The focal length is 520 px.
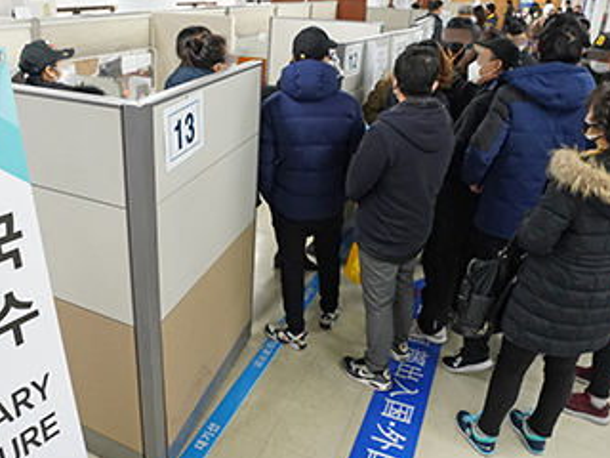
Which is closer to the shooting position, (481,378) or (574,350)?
(574,350)

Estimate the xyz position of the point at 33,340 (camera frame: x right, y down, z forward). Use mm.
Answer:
(-481, 196, 891)

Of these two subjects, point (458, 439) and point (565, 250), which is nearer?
point (565, 250)

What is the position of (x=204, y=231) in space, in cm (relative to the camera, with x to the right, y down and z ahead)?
(-42, 1, 211)

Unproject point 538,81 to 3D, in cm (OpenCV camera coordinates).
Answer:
(101, -65, 234)

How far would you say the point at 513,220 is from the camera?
2560mm

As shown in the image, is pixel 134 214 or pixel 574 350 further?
pixel 574 350

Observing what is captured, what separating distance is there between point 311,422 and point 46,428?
5.71 ft

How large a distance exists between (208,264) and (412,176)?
0.95 m

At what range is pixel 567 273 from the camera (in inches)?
75.9

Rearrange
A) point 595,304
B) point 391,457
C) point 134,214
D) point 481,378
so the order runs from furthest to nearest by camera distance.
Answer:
point 481,378, point 391,457, point 595,304, point 134,214

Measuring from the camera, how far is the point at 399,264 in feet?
8.23

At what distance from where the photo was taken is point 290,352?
2.96 metres

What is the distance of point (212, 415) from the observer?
8.18 feet

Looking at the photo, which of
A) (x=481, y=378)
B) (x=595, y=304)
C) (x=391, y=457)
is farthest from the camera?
(x=481, y=378)

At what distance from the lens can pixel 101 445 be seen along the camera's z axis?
218cm

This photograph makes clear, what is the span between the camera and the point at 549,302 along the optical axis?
2010 mm

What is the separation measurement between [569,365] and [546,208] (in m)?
0.76

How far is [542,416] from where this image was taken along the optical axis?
2.41 m

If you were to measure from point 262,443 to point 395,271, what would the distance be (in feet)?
3.25

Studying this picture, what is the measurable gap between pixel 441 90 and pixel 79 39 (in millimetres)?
2481

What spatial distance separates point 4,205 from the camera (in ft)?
2.69

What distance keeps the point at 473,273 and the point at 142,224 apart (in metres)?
1.38
